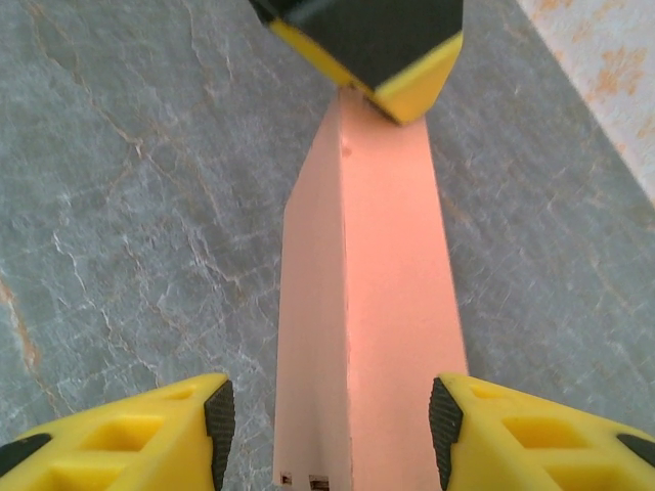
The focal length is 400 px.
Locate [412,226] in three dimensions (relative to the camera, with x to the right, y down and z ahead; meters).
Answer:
(0.030, -0.006, 0.146)

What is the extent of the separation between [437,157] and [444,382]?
10.43 inches

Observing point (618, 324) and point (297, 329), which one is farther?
point (618, 324)

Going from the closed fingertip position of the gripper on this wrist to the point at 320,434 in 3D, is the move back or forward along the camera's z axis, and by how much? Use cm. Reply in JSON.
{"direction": "forward", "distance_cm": 3.6}

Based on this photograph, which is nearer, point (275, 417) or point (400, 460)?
point (400, 460)

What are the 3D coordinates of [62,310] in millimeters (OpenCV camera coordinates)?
(-127, 32, 187)

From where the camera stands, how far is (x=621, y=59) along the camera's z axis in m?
0.421

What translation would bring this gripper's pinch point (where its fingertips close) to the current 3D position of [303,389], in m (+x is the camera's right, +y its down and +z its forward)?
(-0.011, 0.022, 0.062)

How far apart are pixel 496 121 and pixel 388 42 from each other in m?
0.286

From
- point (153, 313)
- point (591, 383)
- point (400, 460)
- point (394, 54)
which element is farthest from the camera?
point (591, 383)

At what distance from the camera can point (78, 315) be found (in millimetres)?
188

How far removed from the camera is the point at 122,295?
0.199m

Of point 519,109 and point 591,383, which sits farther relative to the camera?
point 519,109

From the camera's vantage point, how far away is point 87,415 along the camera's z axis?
7.0cm

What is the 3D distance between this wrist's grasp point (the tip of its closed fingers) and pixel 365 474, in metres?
0.028

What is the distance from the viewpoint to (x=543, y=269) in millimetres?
303

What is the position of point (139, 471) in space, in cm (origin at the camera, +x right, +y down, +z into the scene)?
(-2.6, 3.2, 5.5)

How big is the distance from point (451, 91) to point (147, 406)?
375mm

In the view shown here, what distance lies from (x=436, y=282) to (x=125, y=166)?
192 millimetres

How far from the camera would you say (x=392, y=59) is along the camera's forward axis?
0.132m

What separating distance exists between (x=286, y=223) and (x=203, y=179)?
0.058 m

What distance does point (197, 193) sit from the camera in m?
0.239

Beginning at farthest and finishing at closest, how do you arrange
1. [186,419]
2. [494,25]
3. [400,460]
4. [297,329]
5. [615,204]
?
[494,25]
[615,204]
[297,329]
[400,460]
[186,419]

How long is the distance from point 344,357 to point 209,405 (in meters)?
0.050

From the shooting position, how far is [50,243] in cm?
19.9

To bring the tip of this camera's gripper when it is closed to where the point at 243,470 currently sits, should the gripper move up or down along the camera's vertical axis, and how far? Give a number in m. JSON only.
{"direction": "down", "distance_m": 0.069}

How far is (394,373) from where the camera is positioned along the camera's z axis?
0.390 ft
